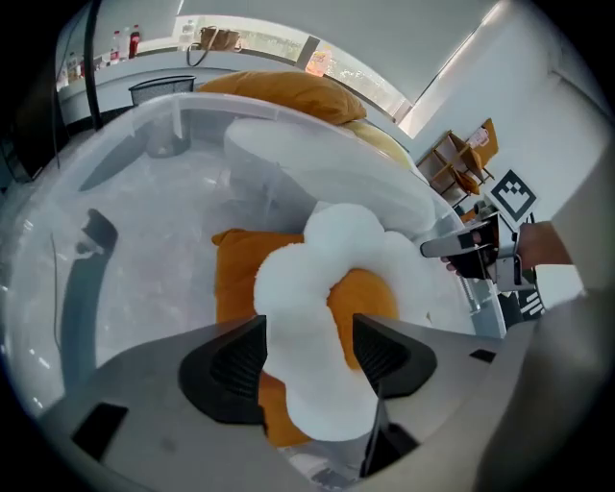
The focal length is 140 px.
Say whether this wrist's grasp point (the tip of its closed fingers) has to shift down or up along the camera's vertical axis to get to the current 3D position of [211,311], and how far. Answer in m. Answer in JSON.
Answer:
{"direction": "down", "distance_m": 0.080}

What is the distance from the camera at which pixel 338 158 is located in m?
0.26

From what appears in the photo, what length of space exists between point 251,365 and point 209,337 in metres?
0.03

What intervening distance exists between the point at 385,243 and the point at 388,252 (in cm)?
1.4

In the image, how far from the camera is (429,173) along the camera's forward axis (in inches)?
43.71

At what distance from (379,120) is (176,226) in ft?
3.95

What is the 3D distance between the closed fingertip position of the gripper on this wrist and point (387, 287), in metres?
0.15

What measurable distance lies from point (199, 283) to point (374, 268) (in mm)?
334

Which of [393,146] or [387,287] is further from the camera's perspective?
[393,146]

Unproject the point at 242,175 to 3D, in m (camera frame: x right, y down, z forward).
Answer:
(-0.153, -0.161, 0.303)

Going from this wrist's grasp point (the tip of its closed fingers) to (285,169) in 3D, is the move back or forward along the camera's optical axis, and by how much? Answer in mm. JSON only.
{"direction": "forward", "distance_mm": 134}

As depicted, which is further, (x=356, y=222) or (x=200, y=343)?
(x=356, y=222)

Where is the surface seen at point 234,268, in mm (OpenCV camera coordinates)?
(-107, 35, 197)

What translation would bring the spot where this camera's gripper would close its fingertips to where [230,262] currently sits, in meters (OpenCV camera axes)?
(-0.124, -0.026, 0.090)

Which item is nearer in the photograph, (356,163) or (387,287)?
(387,287)

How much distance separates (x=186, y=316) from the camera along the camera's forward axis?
220 millimetres

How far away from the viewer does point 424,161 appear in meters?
1.01

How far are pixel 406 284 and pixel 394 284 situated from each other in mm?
22

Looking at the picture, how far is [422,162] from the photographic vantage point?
39.87 inches

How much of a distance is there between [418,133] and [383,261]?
1293mm

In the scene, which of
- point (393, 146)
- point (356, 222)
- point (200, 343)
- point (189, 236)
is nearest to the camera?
point (200, 343)

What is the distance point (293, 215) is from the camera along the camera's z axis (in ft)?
0.91

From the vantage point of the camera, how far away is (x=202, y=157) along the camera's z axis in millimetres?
436

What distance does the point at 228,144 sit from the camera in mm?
280

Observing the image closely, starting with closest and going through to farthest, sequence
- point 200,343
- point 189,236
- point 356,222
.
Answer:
point 200,343, point 356,222, point 189,236

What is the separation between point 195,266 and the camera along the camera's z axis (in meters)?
0.27

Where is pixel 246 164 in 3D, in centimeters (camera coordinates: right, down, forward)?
(-13.4, -17.2, 27.8)
